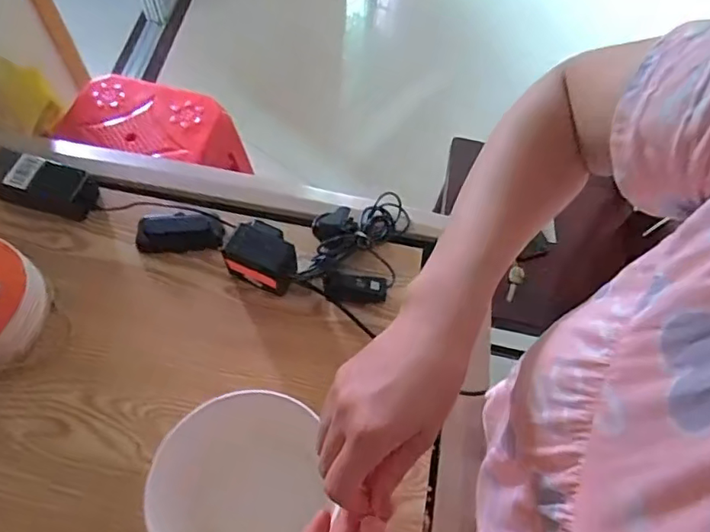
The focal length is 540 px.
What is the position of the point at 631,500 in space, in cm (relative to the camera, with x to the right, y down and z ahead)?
(12.8, 10.8, 24.9)

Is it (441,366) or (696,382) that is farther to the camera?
(441,366)

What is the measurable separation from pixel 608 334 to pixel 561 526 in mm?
103

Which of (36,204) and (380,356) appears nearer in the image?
(380,356)

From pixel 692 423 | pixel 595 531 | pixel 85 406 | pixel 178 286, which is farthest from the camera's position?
pixel 178 286

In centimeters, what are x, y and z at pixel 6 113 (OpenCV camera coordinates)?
(-77.2, -33.7, 119.1)

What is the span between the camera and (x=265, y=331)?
0.662 m

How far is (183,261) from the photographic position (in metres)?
0.698

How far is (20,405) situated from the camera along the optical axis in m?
0.598

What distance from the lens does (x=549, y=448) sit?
29.5 cm

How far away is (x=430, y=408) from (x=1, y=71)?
1.261 metres

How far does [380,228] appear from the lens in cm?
73.0

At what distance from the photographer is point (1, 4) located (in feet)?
3.900

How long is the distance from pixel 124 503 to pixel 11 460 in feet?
0.422

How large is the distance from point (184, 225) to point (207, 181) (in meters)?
0.090

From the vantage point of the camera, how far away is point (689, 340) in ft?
0.791

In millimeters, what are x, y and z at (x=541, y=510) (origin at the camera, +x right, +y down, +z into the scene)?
(103, 135, 298)

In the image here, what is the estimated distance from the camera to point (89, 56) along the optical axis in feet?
7.527

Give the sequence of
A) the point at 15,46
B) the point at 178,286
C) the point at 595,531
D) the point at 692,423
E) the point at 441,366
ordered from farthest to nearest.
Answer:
the point at 15,46
the point at 178,286
the point at 441,366
the point at 595,531
the point at 692,423

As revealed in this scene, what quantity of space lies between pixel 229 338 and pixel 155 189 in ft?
0.839

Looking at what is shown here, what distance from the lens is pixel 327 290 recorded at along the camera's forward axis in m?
0.664

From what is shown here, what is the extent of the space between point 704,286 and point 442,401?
0.143 m

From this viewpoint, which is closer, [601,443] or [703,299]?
[703,299]
